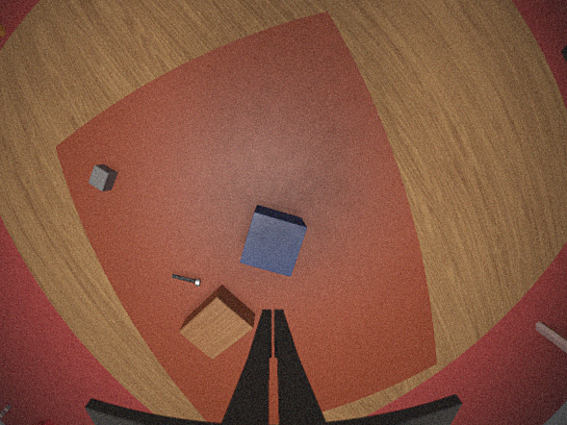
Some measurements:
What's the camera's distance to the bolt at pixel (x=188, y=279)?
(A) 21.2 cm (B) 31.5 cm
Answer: (B) 31.5 cm
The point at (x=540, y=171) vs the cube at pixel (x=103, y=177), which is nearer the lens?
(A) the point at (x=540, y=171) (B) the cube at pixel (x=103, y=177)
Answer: (B) the cube at pixel (x=103, y=177)
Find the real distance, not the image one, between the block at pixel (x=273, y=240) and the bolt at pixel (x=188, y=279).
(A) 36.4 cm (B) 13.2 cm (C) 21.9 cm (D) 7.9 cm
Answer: (B) 13.2 cm
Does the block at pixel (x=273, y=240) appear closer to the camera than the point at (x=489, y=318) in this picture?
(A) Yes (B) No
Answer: (A) Yes
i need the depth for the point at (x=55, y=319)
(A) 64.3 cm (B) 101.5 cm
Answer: (B) 101.5 cm
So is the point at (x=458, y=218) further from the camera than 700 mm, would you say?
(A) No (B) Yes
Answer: (A) No
